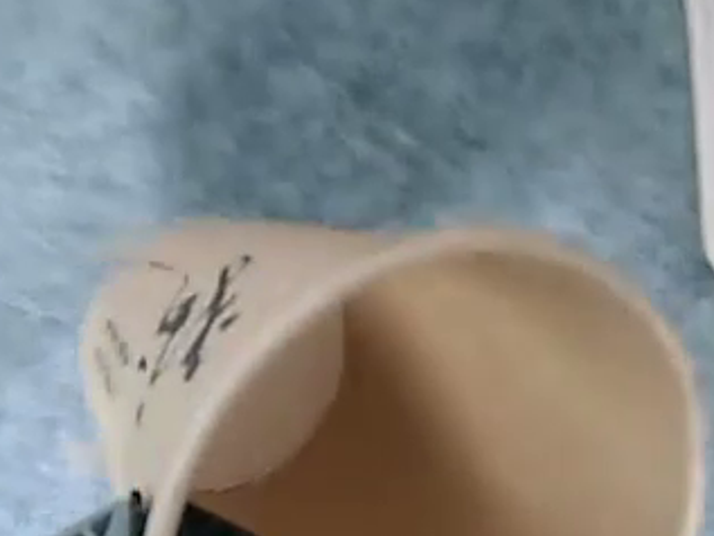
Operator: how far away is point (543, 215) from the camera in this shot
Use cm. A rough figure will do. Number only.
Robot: 23
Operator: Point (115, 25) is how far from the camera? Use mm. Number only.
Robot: 232
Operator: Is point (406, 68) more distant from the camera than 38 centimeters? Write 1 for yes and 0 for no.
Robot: 0
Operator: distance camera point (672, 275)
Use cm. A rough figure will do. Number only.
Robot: 23
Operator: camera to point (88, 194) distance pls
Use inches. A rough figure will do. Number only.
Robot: 9
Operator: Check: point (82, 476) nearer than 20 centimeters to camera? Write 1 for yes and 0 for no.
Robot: 0
